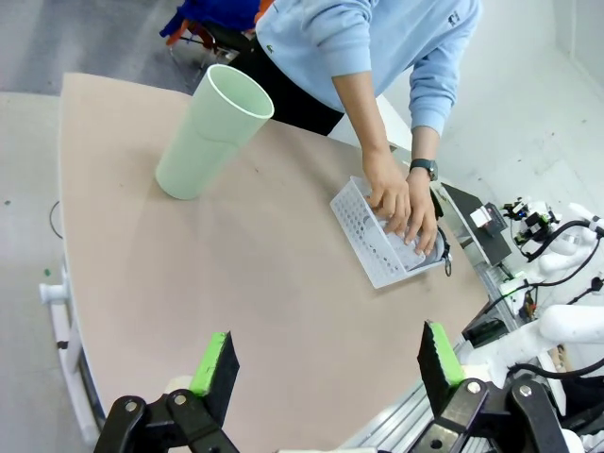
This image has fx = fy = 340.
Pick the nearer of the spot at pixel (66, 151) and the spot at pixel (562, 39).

the spot at pixel (66, 151)

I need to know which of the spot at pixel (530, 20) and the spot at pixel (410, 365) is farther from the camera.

the spot at pixel (530, 20)

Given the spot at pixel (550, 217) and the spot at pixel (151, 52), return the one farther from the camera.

the spot at pixel (151, 52)

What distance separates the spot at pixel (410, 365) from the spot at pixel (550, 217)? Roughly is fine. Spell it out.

seventy-three centimetres

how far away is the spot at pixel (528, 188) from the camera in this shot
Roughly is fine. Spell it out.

two hundred ninety-two centimetres

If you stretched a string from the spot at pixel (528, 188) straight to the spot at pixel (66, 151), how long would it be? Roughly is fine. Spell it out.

three hundred sixty-seven centimetres

